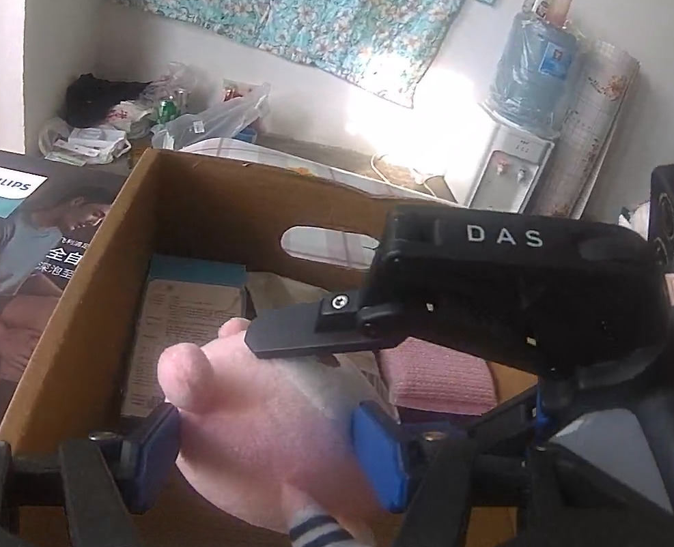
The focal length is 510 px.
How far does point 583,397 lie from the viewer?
15.4 cm

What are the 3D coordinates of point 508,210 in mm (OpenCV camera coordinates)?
(668, -245, 1895)

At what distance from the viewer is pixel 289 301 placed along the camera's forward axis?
35.9cm

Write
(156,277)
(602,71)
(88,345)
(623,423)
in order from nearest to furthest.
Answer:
1. (623,423)
2. (88,345)
3. (156,277)
4. (602,71)

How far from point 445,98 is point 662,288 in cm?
188.9

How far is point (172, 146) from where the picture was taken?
1.505 meters

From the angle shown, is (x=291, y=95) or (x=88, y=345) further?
(x=291, y=95)

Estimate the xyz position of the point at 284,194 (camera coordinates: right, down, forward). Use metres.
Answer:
(-0.037, -0.057, 0.361)

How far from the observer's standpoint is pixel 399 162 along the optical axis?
2.022m

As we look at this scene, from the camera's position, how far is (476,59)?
177.9 cm

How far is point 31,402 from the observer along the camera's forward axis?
159 millimetres

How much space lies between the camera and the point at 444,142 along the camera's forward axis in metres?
1.960

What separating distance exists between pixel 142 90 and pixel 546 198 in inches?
63.17

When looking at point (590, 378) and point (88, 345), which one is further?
point (88, 345)

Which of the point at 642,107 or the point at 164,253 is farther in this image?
the point at 642,107

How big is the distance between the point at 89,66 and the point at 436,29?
4.257 ft

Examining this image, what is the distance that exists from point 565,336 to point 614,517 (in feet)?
0.293

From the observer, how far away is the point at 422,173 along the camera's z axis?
2007 millimetres

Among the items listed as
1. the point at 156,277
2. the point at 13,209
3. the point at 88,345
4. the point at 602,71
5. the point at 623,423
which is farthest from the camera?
the point at 602,71

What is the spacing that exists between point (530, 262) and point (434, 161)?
196.7 centimetres

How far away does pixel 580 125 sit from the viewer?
5.804 ft

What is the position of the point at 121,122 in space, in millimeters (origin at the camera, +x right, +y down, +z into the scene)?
(-712, -520, 1559)

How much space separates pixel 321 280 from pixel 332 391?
0.794 feet
